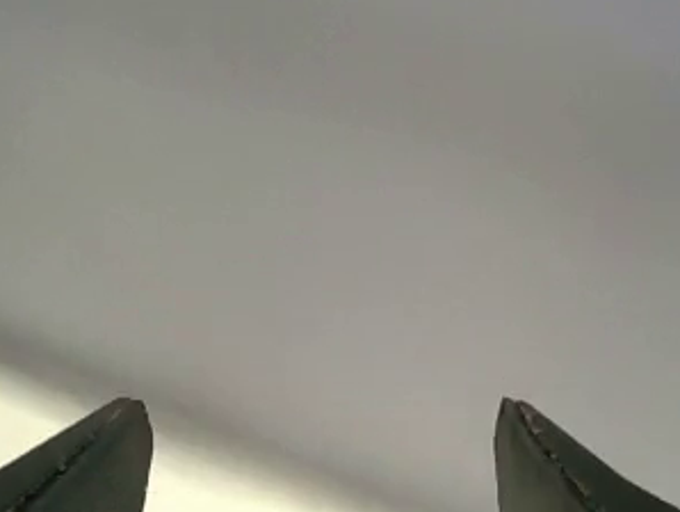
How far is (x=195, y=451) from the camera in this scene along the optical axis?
67.2cm

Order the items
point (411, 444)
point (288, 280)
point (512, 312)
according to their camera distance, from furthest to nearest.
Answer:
1. point (411, 444)
2. point (288, 280)
3. point (512, 312)

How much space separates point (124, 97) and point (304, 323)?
16.4 cm

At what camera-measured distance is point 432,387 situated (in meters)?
0.523

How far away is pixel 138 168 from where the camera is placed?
1.704 ft

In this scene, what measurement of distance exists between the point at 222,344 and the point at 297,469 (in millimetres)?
117

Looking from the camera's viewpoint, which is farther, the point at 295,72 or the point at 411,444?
the point at 411,444

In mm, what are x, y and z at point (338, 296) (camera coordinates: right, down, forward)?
(-1, 23, 512)

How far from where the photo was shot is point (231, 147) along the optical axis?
0.480m

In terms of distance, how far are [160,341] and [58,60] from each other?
20.2 cm

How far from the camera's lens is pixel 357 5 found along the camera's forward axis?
400 mm

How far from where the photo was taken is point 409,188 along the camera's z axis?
0.446m

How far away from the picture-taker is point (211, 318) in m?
0.572

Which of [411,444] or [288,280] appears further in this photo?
[411,444]

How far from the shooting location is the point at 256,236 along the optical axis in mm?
511

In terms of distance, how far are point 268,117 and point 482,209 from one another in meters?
0.117

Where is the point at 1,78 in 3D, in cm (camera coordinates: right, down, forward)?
(-19.5, -10.1, 52.5)

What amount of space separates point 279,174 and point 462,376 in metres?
0.153

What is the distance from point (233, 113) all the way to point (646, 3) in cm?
21.0

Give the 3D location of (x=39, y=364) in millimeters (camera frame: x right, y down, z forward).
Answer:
(-235, 85, 699)

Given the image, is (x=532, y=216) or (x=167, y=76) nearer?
(x=532, y=216)

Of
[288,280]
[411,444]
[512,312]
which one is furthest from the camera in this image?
[411,444]

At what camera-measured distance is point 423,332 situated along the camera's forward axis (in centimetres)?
49.9
